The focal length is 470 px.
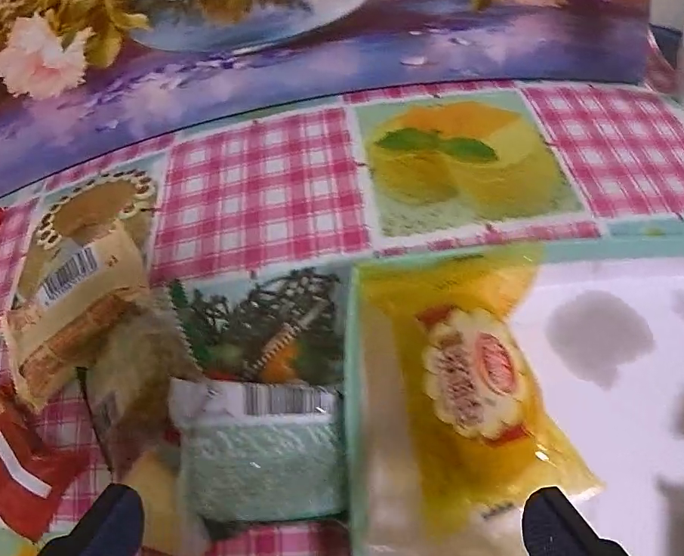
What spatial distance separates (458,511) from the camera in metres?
0.138

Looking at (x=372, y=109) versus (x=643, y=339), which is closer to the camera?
(x=643, y=339)

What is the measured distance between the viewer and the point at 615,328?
0.623ft

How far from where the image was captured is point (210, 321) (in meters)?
0.224

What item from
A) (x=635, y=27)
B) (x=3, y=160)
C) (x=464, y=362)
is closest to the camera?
(x=464, y=362)

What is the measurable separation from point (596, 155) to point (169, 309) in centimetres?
25.7

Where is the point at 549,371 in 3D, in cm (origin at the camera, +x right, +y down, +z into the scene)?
(9.1, 3.8, 18.4)

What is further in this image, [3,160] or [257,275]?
[3,160]

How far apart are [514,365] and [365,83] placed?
232 mm

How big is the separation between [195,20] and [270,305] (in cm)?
19.9

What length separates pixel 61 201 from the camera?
302 millimetres

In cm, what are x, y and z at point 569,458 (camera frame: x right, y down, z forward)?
(7.8, 5.8, 13.4)

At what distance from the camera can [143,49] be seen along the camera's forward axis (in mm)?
269

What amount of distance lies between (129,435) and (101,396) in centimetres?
2.3

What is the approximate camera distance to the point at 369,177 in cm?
26.0

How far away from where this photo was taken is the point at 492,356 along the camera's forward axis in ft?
0.461

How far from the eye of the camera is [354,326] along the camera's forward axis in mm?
178

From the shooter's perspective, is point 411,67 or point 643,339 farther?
point 411,67

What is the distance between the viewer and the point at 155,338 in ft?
0.621

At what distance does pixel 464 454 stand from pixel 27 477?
0.652 ft

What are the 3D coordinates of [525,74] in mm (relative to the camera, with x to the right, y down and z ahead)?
(129, -150, 292)

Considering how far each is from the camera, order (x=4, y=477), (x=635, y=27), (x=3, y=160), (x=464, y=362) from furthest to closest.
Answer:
(x=3, y=160), (x=635, y=27), (x=4, y=477), (x=464, y=362)

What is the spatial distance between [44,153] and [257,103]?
0.585ft
